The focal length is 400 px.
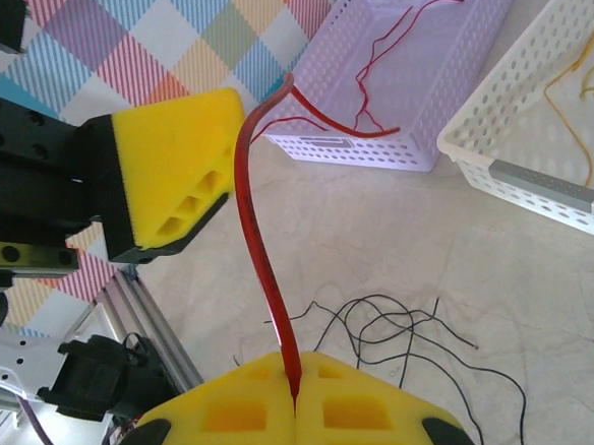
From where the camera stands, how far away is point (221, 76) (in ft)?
2.492

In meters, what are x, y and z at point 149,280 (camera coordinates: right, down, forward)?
(-0.258, 0.102, 0.690)

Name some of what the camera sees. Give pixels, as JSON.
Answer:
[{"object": "red cable", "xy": [260, 244]}]

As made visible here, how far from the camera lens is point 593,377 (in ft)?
0.959

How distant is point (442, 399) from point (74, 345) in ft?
1.262

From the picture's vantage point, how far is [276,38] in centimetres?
80.1

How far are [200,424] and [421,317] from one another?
35.5 centimetres

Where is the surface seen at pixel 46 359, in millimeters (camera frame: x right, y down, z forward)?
(-268, 146, 417)

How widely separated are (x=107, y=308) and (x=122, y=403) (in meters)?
0.297

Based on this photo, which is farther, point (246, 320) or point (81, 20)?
point (81, 20)

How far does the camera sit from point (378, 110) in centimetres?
57.4

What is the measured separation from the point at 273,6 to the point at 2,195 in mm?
766

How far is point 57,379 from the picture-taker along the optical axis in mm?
416

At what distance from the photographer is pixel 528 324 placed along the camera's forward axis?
0.333 m

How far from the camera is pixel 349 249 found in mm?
479

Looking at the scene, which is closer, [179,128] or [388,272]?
[179,128]

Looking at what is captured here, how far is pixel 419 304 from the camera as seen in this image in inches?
15.57

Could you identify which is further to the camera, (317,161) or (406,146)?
(317,161)
